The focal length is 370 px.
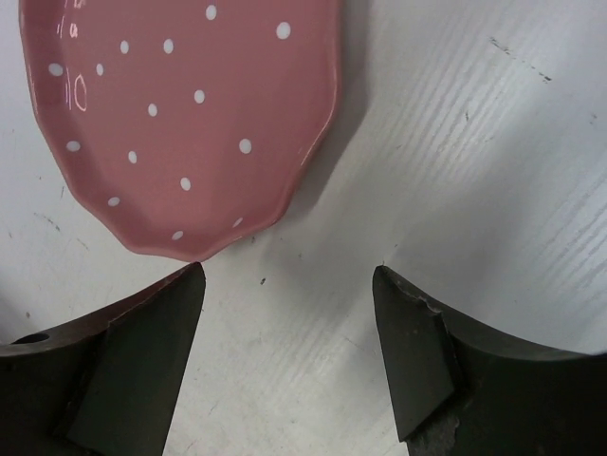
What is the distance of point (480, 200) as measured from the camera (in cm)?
13.5

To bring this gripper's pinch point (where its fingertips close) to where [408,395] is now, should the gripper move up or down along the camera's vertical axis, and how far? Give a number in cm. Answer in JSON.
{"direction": "down", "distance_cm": 2.9}

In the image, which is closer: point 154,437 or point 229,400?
point 154,437

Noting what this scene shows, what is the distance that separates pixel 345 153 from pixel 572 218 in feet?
0.28

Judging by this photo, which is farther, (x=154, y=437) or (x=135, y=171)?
(x=135, y=171)

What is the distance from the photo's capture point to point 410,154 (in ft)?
0.47

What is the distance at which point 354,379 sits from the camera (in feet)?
0.59

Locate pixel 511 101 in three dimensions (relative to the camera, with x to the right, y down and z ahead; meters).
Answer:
(0.070, -0.044, 0.124)

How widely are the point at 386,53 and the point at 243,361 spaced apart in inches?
6.79

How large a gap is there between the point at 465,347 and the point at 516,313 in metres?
0.08

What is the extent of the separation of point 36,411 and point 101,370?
0.050 ft

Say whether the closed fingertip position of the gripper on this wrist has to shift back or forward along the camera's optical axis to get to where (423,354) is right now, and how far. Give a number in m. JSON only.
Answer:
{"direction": "back", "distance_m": 0.058}

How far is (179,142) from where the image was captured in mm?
188

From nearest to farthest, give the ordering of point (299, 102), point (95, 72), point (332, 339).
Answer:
1. point (299, 102)
2. point (332, 339)
3. point (95, 72)

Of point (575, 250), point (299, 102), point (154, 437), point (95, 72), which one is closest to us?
point (154, 437)

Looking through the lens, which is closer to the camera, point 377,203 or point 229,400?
point 377,203

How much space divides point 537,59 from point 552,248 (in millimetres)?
63

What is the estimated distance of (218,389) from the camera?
22.9cm

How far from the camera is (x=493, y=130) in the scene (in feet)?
0.42

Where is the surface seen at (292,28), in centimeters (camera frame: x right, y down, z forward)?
(-0.5, -8.1, 14.7)

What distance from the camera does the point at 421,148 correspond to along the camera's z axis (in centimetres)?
14.1

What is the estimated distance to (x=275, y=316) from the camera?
194mm

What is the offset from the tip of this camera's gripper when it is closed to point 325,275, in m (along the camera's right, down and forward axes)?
(0.017, 0.003, 0.025)

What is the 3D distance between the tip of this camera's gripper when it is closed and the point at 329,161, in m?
0.05

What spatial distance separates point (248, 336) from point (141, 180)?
0.345ft

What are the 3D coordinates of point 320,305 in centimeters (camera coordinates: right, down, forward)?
(0.8, 3.5, 17.9)

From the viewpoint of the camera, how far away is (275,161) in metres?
0.16
